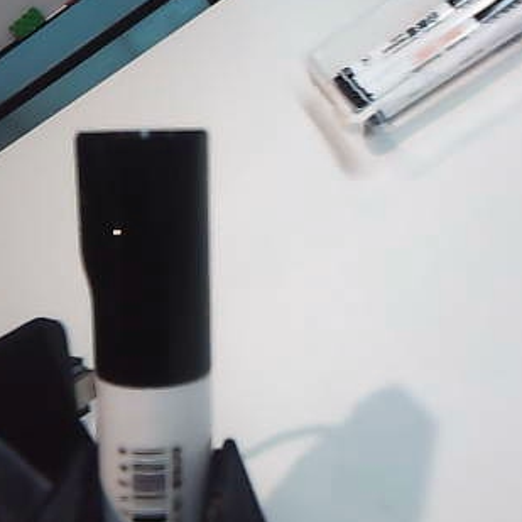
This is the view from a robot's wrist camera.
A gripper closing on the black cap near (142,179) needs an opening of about 1.5 cm.
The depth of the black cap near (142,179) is 8.8 cm.
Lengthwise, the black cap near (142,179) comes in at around 3.0 cm.
